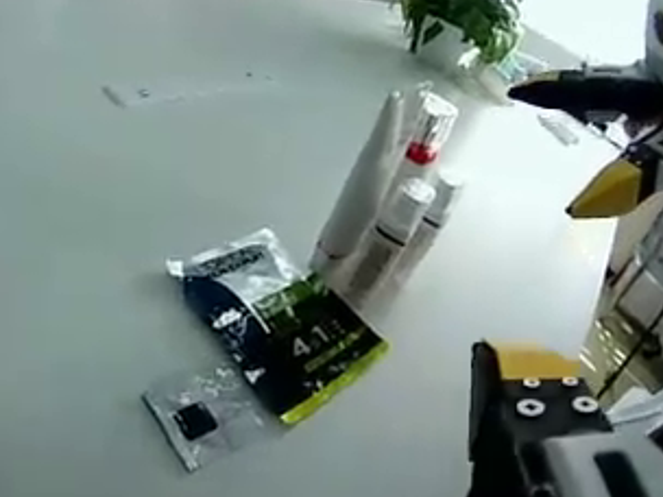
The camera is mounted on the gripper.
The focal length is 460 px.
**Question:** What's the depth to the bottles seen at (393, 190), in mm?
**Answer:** It's about 356 mm away.

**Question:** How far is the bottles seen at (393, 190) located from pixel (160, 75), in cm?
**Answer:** My estimate is 41.3 cm.

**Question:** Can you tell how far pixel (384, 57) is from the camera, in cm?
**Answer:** The camera is 102.1 cm from pixel (384, 57).

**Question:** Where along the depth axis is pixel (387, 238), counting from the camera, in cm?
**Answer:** Looks like 34.9 cm.

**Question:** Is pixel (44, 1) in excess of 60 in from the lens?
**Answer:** No

